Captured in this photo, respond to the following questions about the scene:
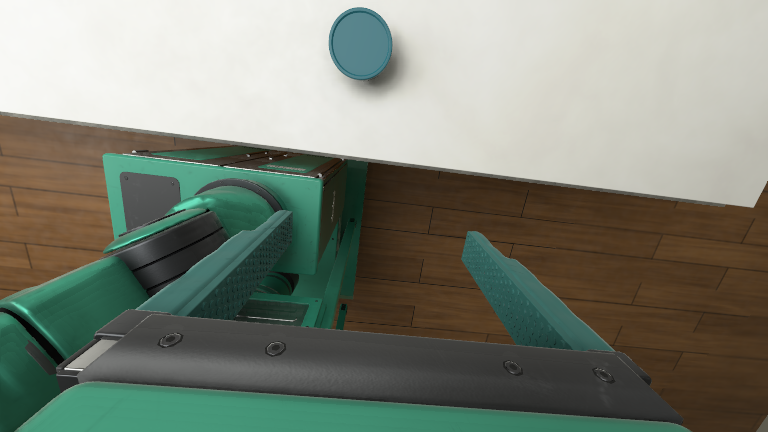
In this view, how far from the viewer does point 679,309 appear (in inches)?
61.57

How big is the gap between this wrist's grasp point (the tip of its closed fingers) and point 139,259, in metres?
0.271

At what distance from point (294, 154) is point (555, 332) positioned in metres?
0.911

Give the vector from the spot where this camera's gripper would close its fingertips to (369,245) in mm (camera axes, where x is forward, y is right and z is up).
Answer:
(1196, -70, -134)

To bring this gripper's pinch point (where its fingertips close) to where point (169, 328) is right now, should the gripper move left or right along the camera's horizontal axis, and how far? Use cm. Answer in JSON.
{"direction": "left", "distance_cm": 4.9}

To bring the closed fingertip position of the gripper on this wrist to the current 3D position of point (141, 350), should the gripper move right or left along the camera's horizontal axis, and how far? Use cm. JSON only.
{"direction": "left", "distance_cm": 5.0}

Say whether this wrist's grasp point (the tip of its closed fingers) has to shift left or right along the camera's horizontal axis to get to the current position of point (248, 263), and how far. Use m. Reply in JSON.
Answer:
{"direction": "left", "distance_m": 0.061}

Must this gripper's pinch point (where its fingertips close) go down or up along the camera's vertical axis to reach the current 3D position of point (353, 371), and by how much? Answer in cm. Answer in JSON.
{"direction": "down", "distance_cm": 2.0}

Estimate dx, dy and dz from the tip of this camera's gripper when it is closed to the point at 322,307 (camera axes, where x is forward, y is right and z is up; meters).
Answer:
(0.318, -0.113, -0.158)

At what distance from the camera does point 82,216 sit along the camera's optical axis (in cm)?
132.3

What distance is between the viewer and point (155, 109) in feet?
1.750

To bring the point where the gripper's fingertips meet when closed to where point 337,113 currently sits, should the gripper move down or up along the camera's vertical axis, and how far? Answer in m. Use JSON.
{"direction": "up", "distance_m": 0.216}

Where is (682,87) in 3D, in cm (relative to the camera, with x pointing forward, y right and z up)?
(54.6, 58.6, 25.2)

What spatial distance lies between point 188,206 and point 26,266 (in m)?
1.816

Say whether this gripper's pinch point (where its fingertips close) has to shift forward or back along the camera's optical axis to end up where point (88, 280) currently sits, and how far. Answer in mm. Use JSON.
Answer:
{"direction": "forward", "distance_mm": 47}

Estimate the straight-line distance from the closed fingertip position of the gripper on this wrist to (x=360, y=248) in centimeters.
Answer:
121.4

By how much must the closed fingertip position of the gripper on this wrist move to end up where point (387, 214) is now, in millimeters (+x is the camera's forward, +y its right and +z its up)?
(1151, 20, 22)

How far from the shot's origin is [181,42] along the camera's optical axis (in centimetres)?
50.2

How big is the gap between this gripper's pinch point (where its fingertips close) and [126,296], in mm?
275

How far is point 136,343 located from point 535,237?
158.6 cm
